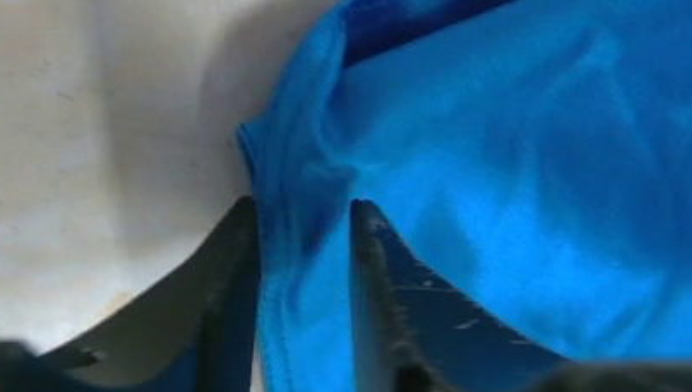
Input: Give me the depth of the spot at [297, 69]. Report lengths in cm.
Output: 13.8 centimeters.
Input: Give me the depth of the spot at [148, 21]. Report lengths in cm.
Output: 12.4 centimeters.
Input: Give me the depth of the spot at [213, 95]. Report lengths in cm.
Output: 13.7 centimeters.
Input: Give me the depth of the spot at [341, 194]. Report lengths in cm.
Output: 15.1 centimeters.
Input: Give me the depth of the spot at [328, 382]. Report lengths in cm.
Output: 18.5 centimeters.
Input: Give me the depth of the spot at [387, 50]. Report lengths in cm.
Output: 14.8 centimeters.
